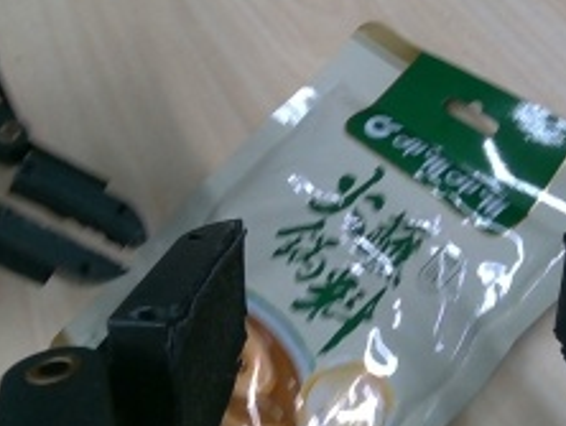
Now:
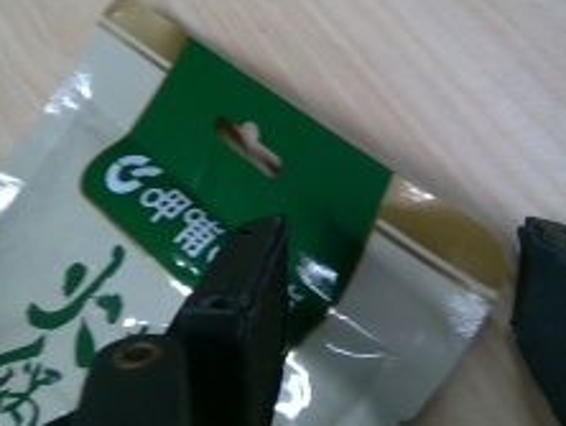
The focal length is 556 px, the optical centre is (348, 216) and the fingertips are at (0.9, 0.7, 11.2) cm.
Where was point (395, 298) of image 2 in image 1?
out of view
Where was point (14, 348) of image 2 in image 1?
[299, 225]
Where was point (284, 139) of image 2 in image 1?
[501, 112]
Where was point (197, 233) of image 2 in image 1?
[436, 163]
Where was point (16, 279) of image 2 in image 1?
[297, 183]
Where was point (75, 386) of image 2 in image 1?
[354, 248]
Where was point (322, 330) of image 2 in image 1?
[529, 218]
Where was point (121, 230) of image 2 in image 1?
[380, 157]
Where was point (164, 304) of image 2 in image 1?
[418, 204]
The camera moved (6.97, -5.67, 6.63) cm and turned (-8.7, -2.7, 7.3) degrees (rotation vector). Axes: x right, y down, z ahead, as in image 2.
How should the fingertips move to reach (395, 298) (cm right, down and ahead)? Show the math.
Same point in image 1: out of view, so can't triangulate
Estimated depth ≈ 11.2 cm
Right of the camera = (x − centre x) × depth ÷ focal length = (395 − 348) × 11.2 ÷ 556 = 0.9 cm
Down from the camera = (y − centre y) × depth ÷ focal length = (298 − 216) × 11.2 ÷ 556 = 1.7 cm
Offset = (right, down, depth) − fingertips = (0.9, 1.7, 11.2) − (0.9, 0.7, 11.2) = (0.0, 1.0, 0.0) cm
Between the fingers? yes
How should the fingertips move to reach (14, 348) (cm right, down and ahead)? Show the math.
Same point in image 1: (299, 225)
Lens distortion: small
Corrected for the turn = (299, 225) rotated by (8.7, 2.7, -7.3) degrees = (321, 145)
Shift in x = 321 − 14 = 307 px
Pixels from centre = 321 − 348 = -27 px
Depth = (focal length × move right − pixels from centre × move ahead) ÷ shift = (556 × 6.97 − (-27) × 6.63) ÷ 307 = (3875.32 − (-179.01)) ÷ 307 = 4054.33 ÷ 307 = 13.2 cm
Right of the camera = (x − centre x) × depth ÷ focal length = (14 − 348) × 13.2 ÷ 556 = -7.9 cm
Down from the camera = (y − centre y) × depth ÷ focal length = (348 − 216) × 13.2 ÷ 556 = 3.1 cm
Offset = (right, down, depth) − fingertips = (-7.9, 3.1, 13.2) − (0.9, 0.7, 11.2) = (-8.8, 2.4, 2.0) cm
Between the fingers? no
